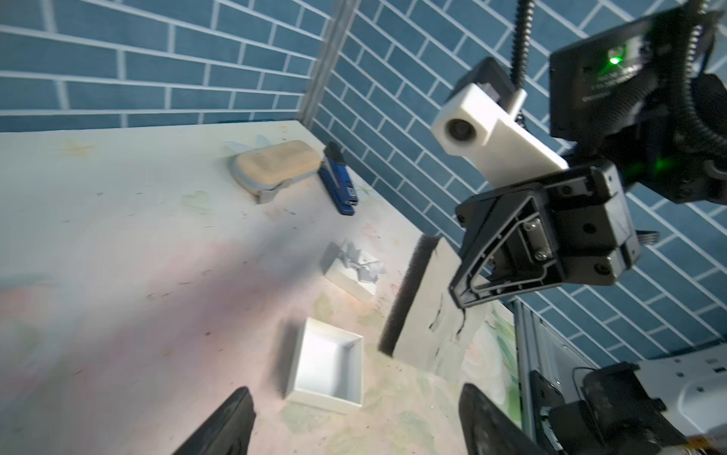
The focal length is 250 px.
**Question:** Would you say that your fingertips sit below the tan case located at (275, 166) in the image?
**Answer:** yes

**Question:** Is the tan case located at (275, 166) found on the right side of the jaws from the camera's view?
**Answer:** no

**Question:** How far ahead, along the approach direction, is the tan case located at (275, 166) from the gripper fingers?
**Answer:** about 0.349 m

